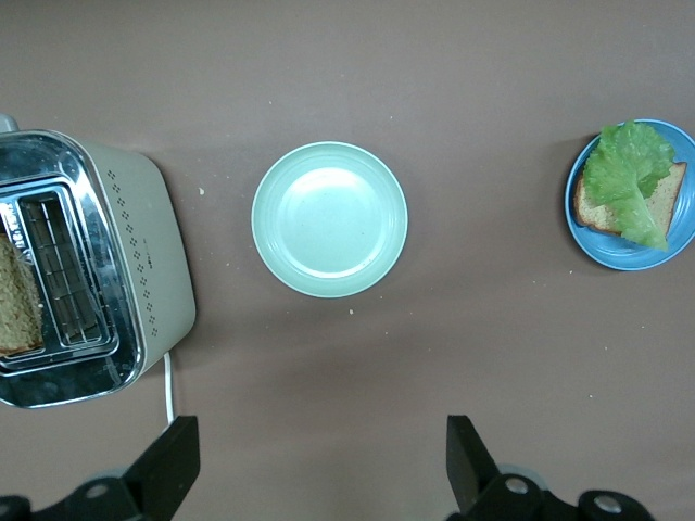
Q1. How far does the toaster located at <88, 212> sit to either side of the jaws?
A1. left 221 millimeters

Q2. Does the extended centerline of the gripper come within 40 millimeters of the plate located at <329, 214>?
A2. no

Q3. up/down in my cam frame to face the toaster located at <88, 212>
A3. up

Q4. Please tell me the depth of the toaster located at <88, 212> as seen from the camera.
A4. 368 millimeters

